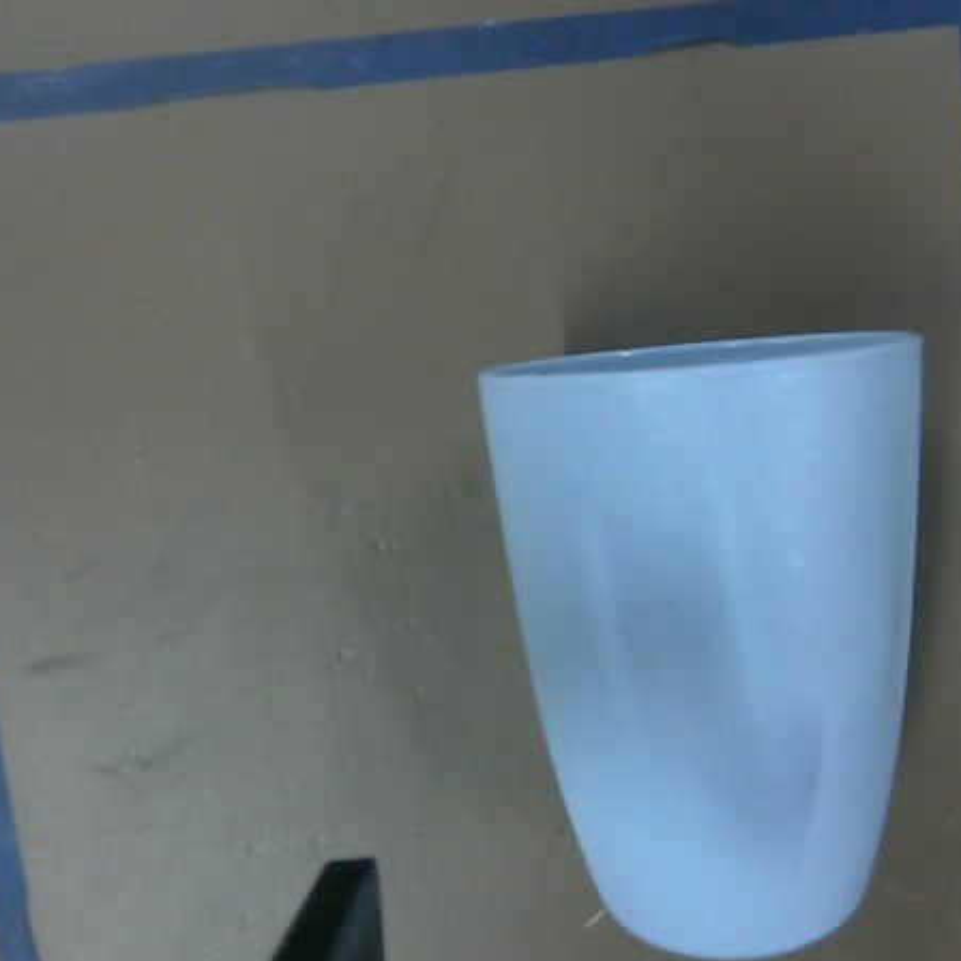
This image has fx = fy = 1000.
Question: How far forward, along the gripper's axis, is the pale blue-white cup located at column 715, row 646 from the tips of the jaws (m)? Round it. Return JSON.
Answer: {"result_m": 0.01}

